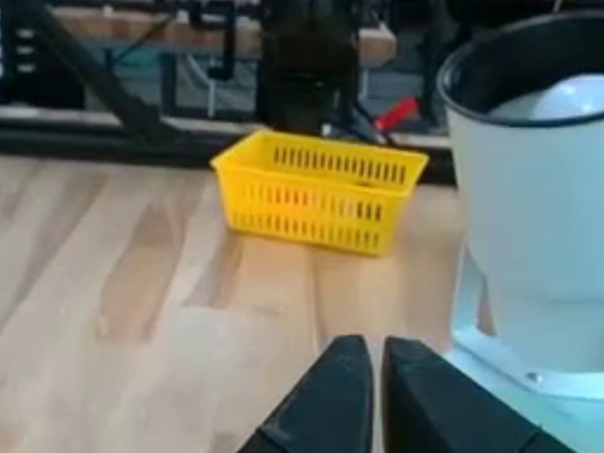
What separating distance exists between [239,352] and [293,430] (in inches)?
14.48

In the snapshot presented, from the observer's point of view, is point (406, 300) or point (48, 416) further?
point (406, 300)

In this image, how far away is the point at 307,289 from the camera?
0.519 meters

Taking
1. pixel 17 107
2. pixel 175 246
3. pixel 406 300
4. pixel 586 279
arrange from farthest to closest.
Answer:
pixel 17 107 → pixel 175 246 → pixel 406 300 → pixel 586 279

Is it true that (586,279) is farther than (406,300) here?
No

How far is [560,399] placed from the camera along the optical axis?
38.2 cm

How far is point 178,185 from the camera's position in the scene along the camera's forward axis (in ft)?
2.277

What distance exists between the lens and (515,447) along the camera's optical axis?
71mm

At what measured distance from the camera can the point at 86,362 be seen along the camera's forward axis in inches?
16.39

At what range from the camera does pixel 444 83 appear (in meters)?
0.340

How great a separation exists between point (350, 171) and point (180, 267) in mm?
194

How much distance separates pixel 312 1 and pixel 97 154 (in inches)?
9.74

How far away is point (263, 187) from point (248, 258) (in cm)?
5.7

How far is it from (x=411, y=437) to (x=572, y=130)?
232 mm

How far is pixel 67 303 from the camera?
1.567 feet

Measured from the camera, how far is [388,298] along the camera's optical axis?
0.516 m

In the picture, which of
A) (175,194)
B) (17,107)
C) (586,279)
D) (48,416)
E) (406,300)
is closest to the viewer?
(586,279)

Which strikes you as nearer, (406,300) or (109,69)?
(406,300)

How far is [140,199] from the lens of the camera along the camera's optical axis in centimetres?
65.6

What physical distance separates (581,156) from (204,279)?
294 millimetres

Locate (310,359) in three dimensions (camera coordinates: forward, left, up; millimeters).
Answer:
(435, -5, -76)

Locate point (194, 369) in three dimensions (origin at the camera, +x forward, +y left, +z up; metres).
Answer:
(0.419, 0.058, -0.078)

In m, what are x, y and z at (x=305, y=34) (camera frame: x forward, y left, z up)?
(0.697, -0.004, 0.173)
